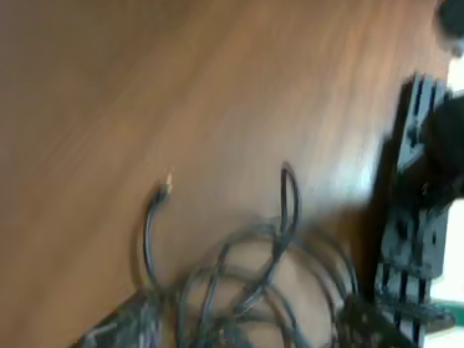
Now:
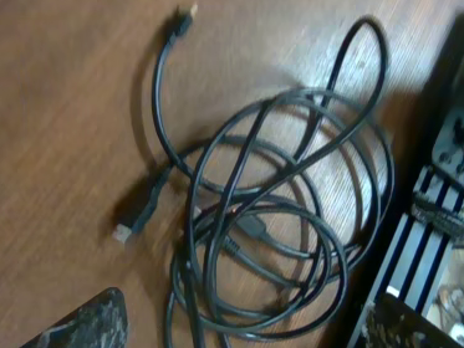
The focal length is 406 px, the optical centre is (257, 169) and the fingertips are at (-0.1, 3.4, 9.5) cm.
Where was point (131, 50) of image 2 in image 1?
[126, 220]
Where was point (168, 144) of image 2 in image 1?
[159, 284]
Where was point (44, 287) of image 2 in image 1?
out of view
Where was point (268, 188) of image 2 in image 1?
[244, 307]
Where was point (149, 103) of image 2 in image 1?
[142, 257]
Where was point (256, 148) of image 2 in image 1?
[232, 275]
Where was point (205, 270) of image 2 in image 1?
out of view
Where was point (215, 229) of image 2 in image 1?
[202, 347]
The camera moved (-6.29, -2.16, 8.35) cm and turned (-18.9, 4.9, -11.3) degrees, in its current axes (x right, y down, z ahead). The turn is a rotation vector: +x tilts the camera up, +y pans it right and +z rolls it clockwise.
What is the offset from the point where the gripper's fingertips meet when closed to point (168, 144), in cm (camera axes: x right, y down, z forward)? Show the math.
Same point in image 1: (159, 284)
Lens distortion: small
Without the rotation = (159, 284) rotated by (18.9, -4.9, 11.3) degrees = (117, 124)
Shift in x = 117 − 168 = -51 px
Pixels from centre = 117 − 257 = -140 px
Depth = (focal length × move right − pixels from centre × move ahead) / shift = (406 × (-6.29) − (-140) × 8.35) / (-51) = (-2553.74 − (-1169)) / (-51) = -1384.74 / (-51) = 27.2 cm
Right of the camera = (x − centre x) × depth / focal length = (168 − 257) × 27.2 / 406 = -6.0 cm
Down from the camera = (y − centre y) × depth / focal length = (144 − 169) × 27.2 / 406 = -1.7 cm
Offset = (right, down, depth) − fingertips = (-6.0, -1.7, 27.2) − (-0.1, 3.4, 9.5) = (-5.9, -5.1, 17.7) cm
Would closing now pinch that exact spot? no
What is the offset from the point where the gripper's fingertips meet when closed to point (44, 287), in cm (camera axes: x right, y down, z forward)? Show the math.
Same point in image 1: out of view, so can't triangulate
Depth ≈ 24.7 cm
Right of the camera ≈ -13.1 cm
Down from the camera ≈ 7.3 cm
Offset = (right, down, depth) − fingertips = (-13.1, 7.3, 24.7) − (-0.1, 3.4, 9.5) = (-13.0, 3.9, 15.2) cm
Would closing now pinch that exact spot? no
